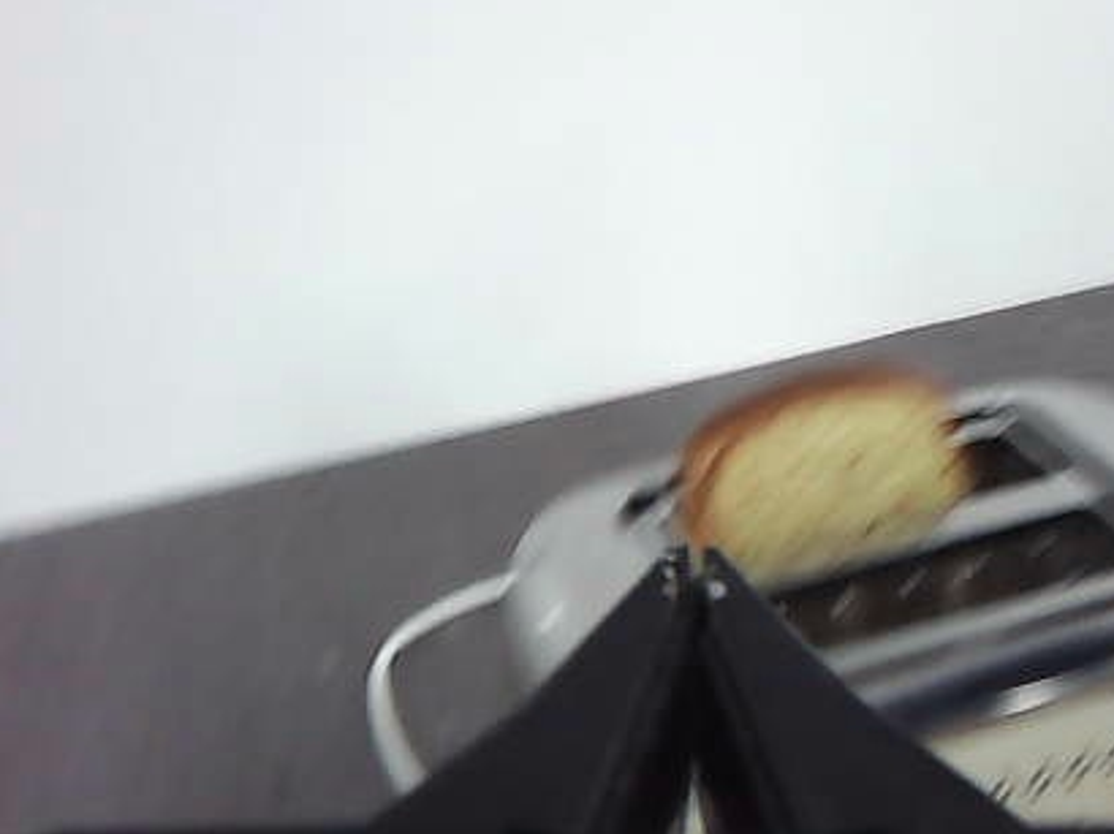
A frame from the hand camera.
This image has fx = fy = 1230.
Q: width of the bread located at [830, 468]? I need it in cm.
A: 6.3 cm.
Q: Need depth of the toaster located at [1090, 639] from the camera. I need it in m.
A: 0.363 m.
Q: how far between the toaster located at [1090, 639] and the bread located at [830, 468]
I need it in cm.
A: 10.2 cm.
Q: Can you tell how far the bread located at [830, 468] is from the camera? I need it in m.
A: 0.424 m.
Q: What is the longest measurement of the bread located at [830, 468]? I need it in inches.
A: 4.0 in.
